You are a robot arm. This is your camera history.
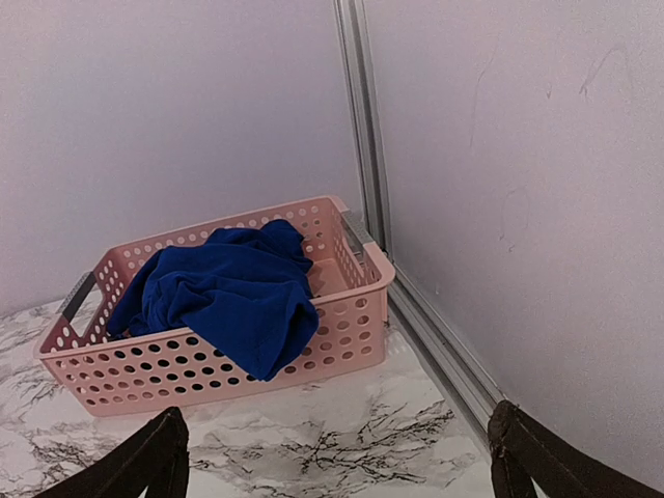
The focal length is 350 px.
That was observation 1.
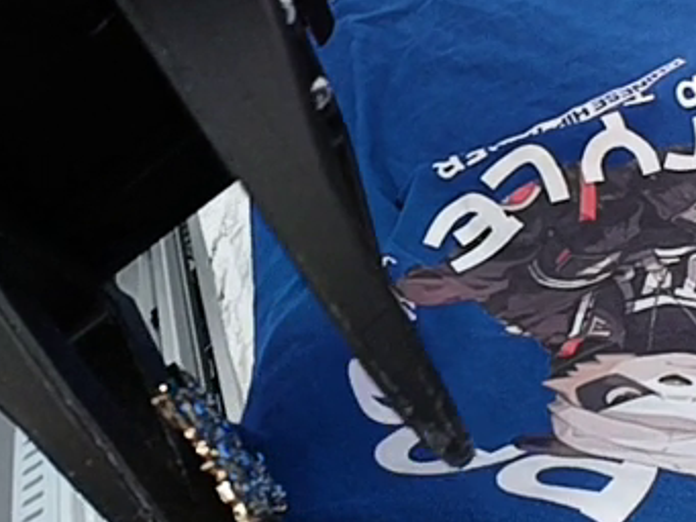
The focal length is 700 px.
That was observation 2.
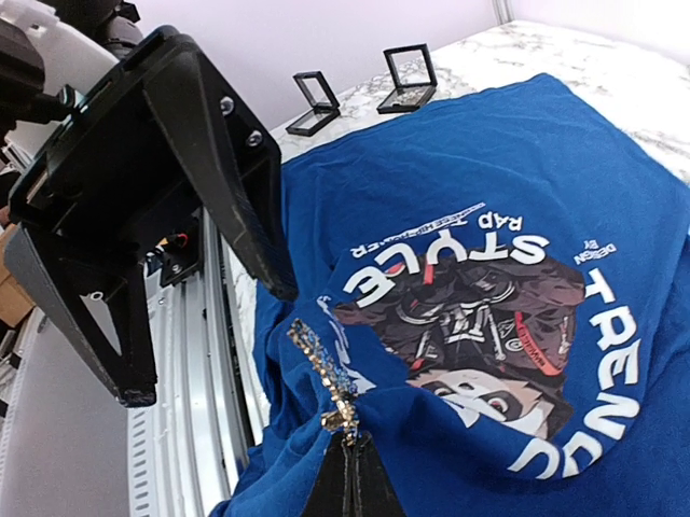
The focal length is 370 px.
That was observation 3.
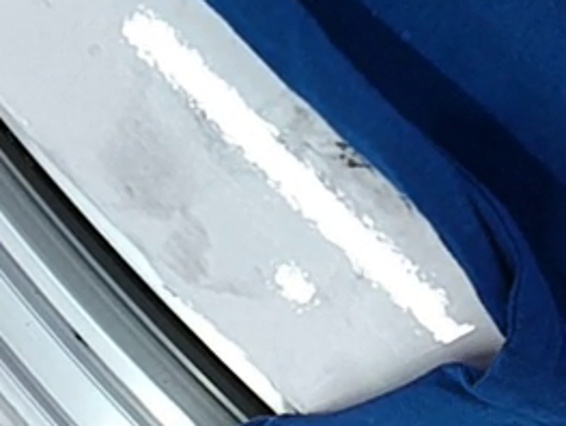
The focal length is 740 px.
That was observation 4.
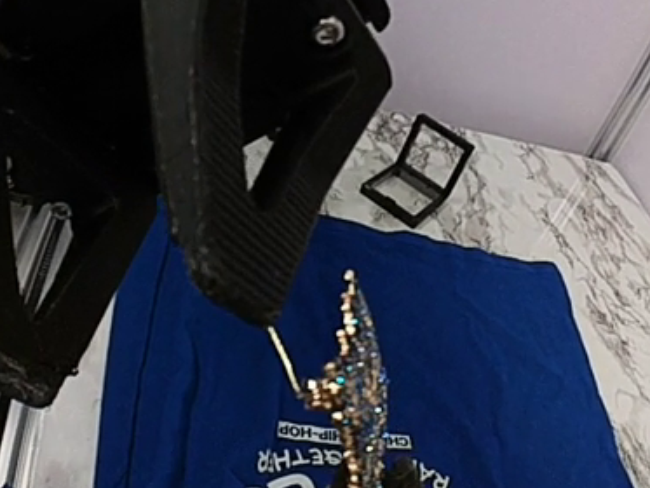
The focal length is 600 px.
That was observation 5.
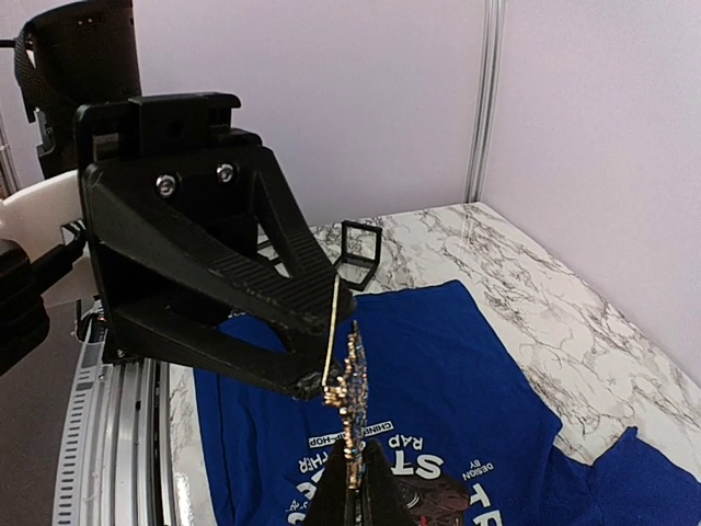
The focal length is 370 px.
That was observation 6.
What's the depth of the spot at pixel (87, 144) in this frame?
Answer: Roughly 0.097 m
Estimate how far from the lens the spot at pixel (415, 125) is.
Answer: Roughly 0.762 m
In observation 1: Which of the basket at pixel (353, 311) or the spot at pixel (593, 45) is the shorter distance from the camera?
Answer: The spot at pixel (593, 45)
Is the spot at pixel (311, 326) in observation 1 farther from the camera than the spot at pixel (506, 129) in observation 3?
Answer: No
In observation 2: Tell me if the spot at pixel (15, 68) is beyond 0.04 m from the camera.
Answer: Yes
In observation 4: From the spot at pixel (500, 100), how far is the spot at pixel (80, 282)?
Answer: Roughly 0.140 m
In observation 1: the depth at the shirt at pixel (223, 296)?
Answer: Roughly 0.216 m
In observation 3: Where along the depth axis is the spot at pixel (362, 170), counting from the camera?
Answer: Roughly 0.409 m
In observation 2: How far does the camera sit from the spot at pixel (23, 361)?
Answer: Roughly 0.077 m
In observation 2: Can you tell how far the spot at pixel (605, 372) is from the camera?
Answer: Roughly 0.208 m
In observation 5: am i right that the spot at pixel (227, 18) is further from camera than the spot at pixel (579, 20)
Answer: No
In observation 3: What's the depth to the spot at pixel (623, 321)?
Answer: Roughly 0.184 m
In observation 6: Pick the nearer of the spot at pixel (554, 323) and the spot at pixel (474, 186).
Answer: The spot at pixel (554, 323)
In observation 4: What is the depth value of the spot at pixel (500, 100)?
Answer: Roughly 0.149 m
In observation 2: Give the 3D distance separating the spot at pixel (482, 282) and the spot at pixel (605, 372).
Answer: Roughly 0.063 m
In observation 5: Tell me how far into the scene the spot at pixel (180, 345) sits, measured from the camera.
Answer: Roughly 0.398 m
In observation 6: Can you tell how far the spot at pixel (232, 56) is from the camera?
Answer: Roughly 0.568 m
